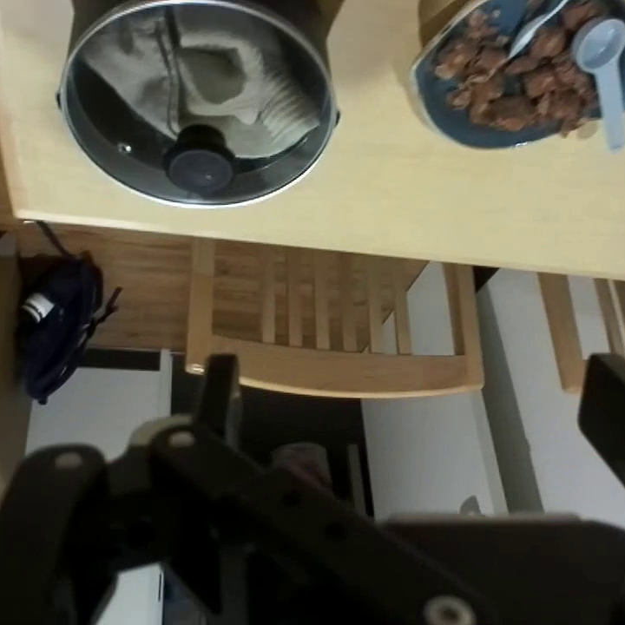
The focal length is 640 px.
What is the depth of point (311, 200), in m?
0.716
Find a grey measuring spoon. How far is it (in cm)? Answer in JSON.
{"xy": [605, 33], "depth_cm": 51.5}
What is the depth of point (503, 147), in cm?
61.7
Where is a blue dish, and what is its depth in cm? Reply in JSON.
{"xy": [474, 135], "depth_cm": 61.1}
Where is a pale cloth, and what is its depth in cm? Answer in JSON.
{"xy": [207, 79], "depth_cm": 48.4}
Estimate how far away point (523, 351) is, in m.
1.712
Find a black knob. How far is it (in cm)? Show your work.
Pixel: (200, 159)
Edges: (175, 143), (231, 181)
Apparent size = √((231 - 175)² + (181 - 143)²) = 68 px
True size ≈ 4.9 cm
Depth = focal length · true size / apparent size = 640 · 4.9 / 68 = 46.1 cm
